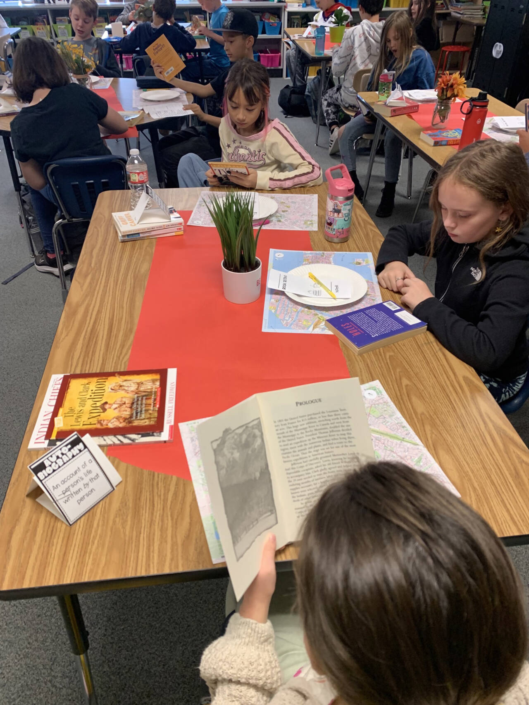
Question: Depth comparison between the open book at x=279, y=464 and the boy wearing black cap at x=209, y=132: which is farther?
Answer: boy wearing black cap

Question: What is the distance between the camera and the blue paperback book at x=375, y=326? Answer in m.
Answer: 1.213

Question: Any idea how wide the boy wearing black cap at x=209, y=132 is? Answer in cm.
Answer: 31.0

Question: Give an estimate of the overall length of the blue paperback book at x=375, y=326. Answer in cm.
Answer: 17.4

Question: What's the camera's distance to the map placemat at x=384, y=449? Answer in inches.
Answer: 38.7

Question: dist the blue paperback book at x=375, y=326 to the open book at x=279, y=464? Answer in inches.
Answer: 17.5

